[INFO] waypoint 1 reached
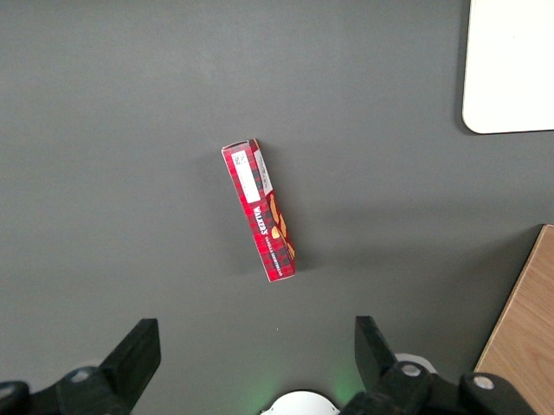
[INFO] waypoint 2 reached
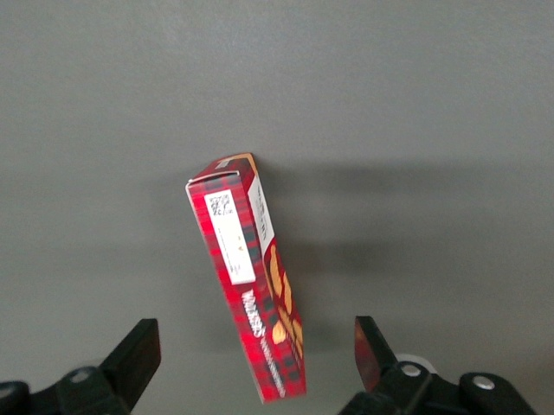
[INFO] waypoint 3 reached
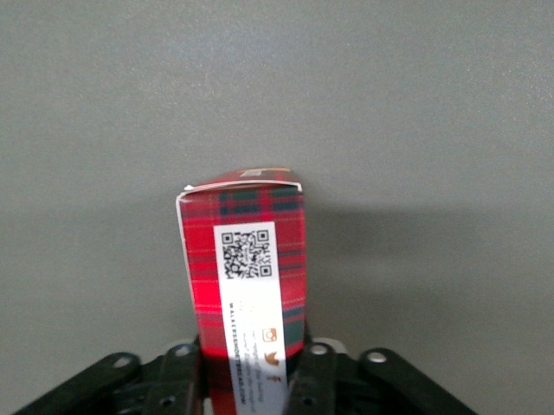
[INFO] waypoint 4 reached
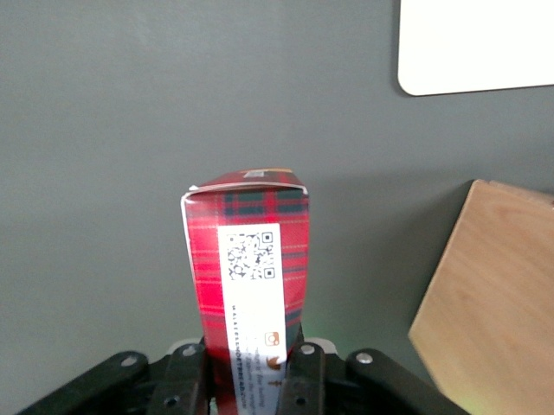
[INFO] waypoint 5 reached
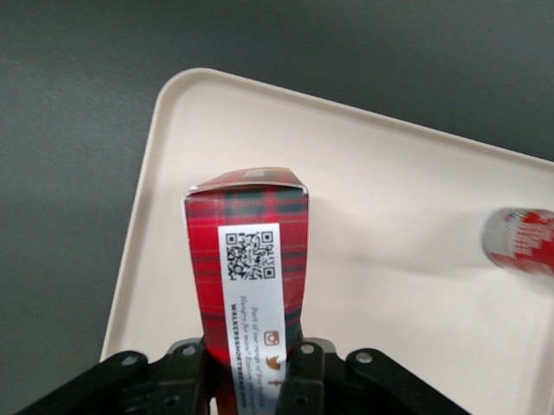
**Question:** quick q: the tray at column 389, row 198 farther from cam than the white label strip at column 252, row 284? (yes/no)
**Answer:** yes

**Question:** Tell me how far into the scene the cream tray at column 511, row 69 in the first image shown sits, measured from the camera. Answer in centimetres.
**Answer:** 50.0

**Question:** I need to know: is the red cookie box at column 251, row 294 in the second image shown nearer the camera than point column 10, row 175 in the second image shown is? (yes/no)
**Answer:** yes

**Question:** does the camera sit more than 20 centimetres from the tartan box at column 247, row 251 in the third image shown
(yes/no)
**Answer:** no

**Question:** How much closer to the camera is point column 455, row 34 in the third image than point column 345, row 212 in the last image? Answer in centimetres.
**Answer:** 8.5

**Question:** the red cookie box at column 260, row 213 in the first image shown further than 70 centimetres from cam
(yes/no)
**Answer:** no

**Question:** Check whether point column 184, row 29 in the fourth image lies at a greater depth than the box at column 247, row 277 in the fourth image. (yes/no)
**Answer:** yes

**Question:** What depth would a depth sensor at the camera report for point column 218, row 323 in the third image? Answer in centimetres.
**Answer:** 11.5

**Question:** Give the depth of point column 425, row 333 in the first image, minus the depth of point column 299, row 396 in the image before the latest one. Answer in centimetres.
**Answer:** 55.3

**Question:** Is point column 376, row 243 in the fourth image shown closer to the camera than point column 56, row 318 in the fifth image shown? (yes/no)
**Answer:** no

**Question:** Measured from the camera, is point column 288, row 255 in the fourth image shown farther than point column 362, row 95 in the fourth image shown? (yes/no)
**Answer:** no

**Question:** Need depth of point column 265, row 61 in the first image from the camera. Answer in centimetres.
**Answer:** 52.5

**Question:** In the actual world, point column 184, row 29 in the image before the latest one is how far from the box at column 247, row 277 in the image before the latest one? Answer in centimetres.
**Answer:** 52.6

